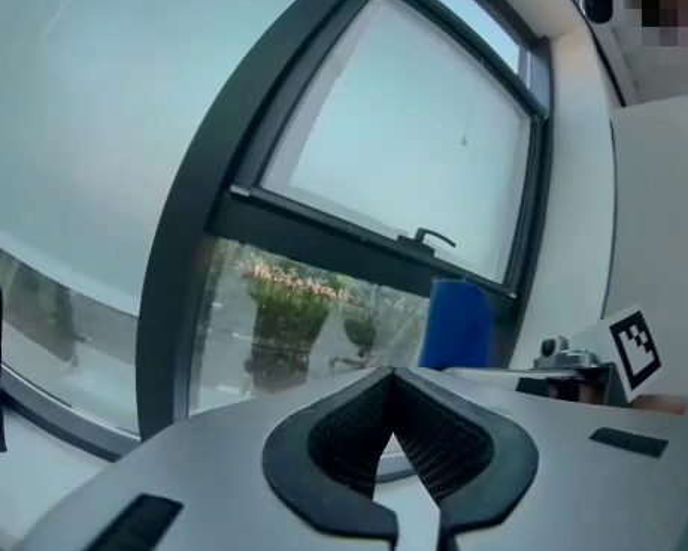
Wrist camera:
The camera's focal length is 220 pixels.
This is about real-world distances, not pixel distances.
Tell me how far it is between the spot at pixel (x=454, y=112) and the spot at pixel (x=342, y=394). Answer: ~777 millimeters
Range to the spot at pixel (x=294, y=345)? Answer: ~567 millimeters
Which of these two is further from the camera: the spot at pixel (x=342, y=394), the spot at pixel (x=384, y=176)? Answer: the spot at pixel (x=384, y=176)
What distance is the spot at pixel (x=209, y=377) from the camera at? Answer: ~505 millimeters
